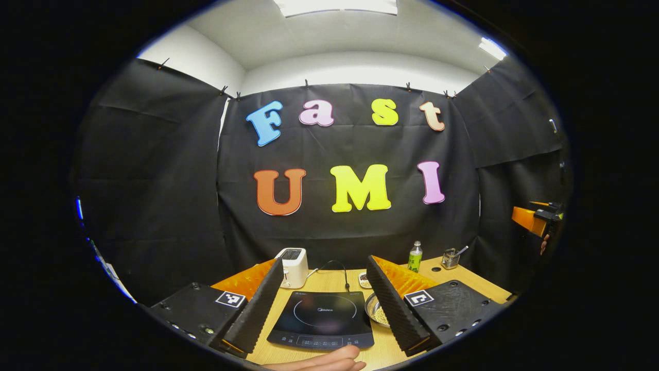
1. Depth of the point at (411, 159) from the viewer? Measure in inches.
36.8 in
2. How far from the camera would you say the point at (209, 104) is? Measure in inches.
30.2 in
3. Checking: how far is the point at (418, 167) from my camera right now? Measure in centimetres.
91.8 cm
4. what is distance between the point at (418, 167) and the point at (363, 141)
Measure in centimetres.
39.4 cm
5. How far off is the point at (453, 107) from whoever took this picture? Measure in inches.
36.5 in
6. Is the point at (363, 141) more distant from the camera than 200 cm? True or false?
false
